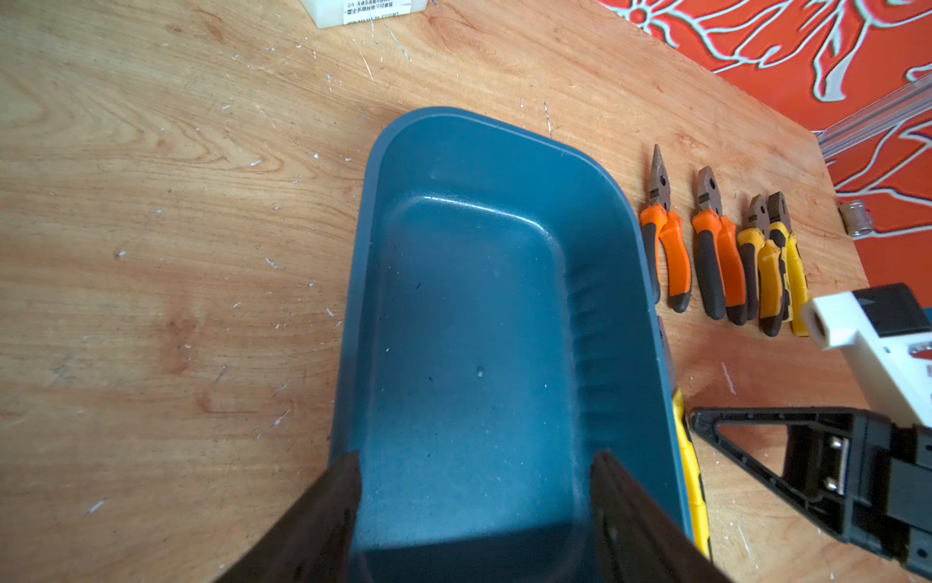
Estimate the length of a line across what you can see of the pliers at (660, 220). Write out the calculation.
True size ≈ 13.9 cm
Endpoints: (651, 165), (677, 312)
Size in the image = √((677 - 651)² + (312 - 165)²) = 149 px
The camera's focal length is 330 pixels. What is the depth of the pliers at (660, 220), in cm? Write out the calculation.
Distance from the camera = focal length × true size / size in the image = 330 × 13.9 / 149 = 30.8 cm
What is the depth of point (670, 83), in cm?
41.5
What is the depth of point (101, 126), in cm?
16.3
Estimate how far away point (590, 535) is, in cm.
19.4
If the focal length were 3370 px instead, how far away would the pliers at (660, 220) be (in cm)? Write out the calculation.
Distance from the camera = focal length × true size / size in the image = 3370 × 13.9 / 149 = 314.4 cm
